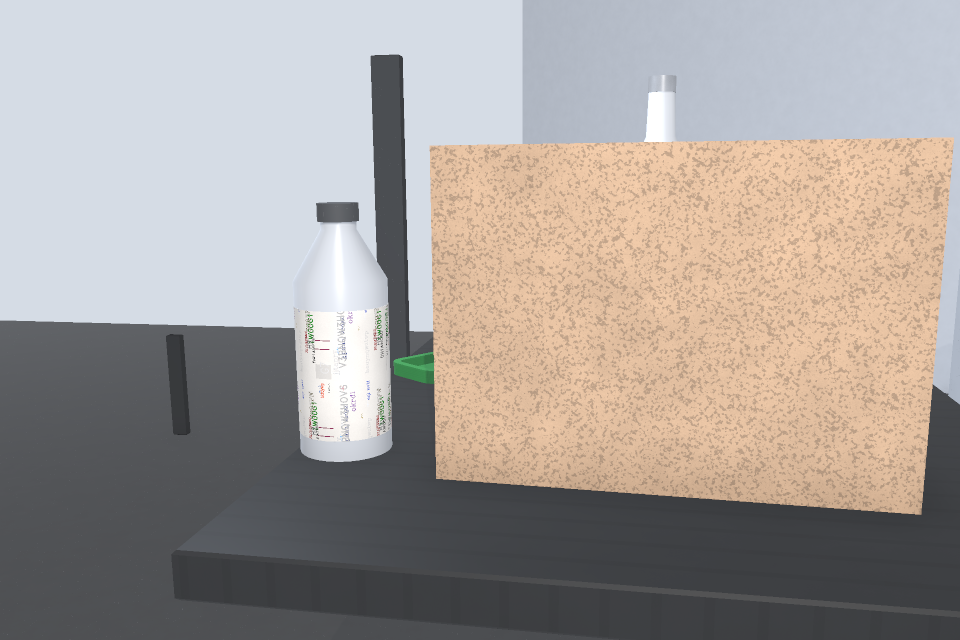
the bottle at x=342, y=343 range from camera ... 593mm
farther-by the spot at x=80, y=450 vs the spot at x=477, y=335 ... 2693mm
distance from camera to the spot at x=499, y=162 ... 526mm
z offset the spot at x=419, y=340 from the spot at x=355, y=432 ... 4631mm
